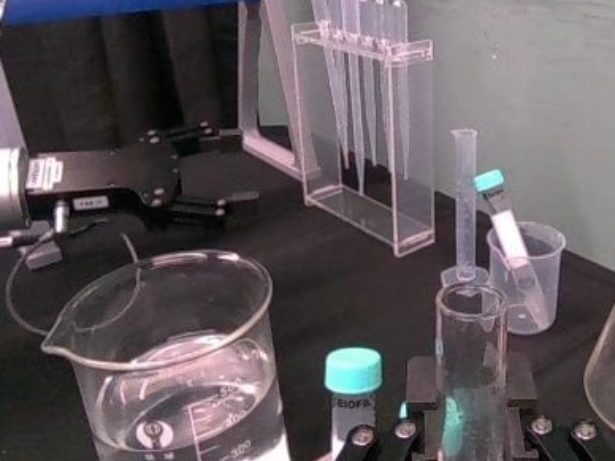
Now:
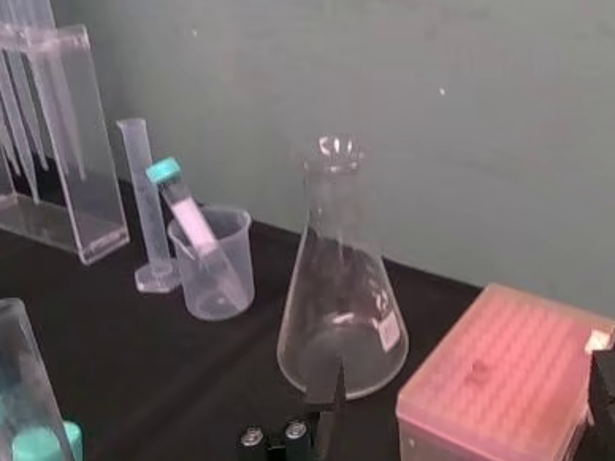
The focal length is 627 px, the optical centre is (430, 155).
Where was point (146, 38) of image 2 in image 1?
[448, 59]
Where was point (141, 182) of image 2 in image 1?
[463, 189]
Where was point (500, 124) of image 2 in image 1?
out of view
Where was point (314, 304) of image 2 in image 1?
out of view
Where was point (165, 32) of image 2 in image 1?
[467, 54]
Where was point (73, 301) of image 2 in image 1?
[388, 289]
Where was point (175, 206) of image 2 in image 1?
[494, 216]
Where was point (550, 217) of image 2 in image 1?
out of view
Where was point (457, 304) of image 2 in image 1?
out of view
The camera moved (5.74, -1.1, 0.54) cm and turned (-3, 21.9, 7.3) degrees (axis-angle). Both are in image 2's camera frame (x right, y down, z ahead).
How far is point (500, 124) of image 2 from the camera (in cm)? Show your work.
Same point in image 1: out of view, so can't triangulate
Estimated depth ≈ 73.3 cm
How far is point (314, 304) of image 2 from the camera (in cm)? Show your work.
Same point in image 1: out of view, so can't triangulate
Estimated depth ≈ 37.4 cm
